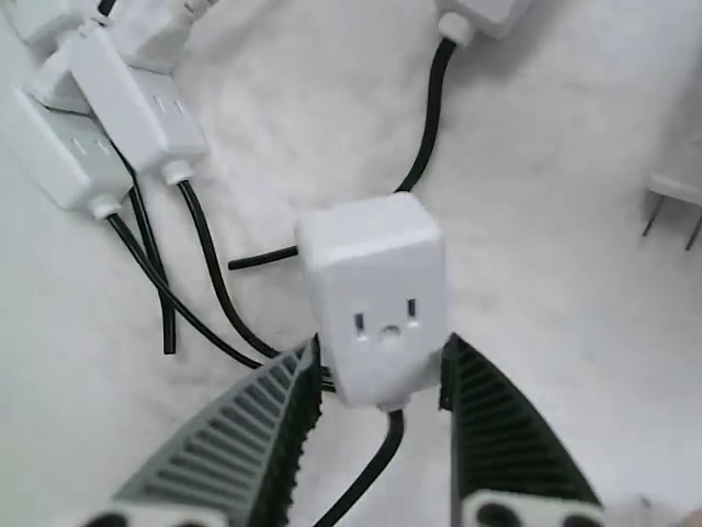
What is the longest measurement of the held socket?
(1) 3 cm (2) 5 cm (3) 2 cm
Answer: (2)
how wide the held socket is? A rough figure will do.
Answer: 3 cm
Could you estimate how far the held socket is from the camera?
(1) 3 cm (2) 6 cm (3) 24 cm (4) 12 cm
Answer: (4)
